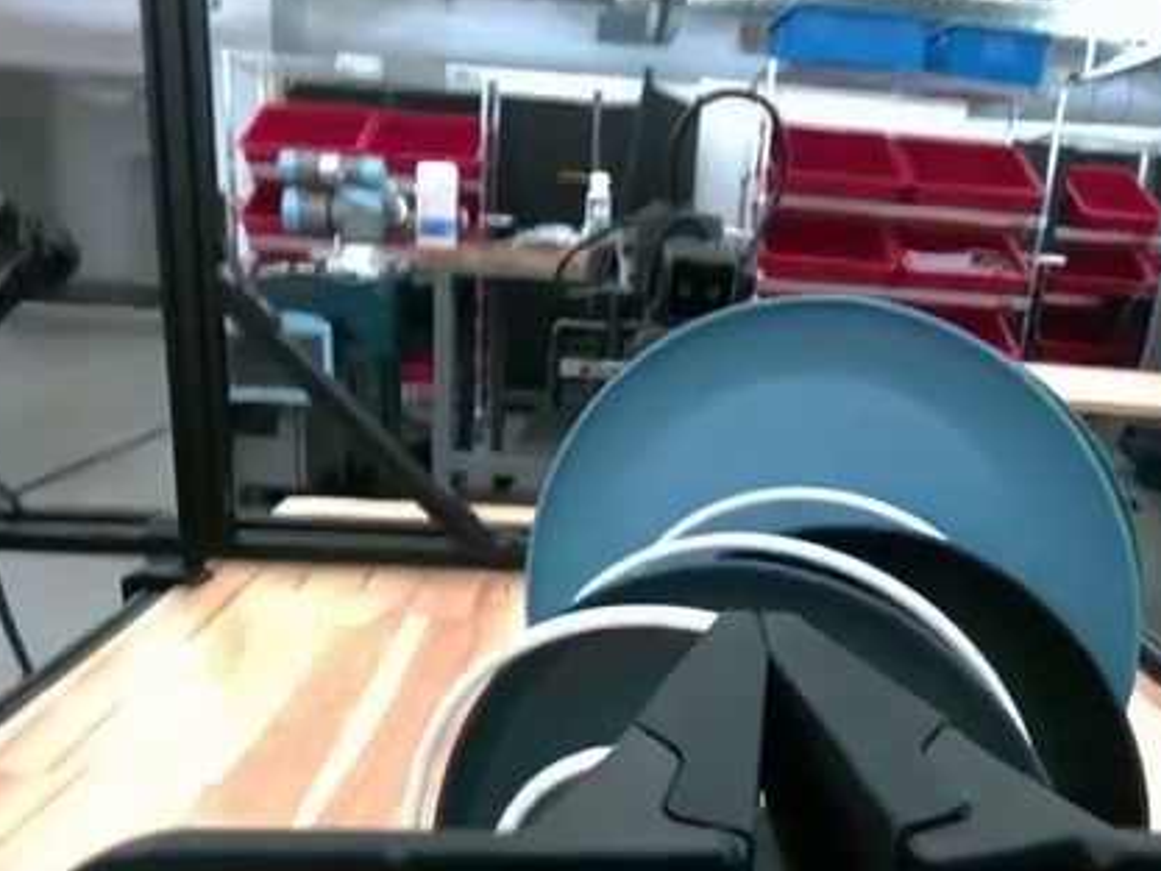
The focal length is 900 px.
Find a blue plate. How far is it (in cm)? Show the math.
Location: (825, 390)
Edges: (567, 441), (1127, 517)
Span in pixels = sqrt((1127 - 567)^2 + (517 - 441)^2) = 565 px
Real span ≈ 23.6 cm
Distance = focal length * real span / span in pixels = 900 * 23.6 / 565 = 37.6 cm
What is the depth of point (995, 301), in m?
3.64
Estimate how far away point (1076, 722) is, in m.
0.30
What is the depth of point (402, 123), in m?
3.21
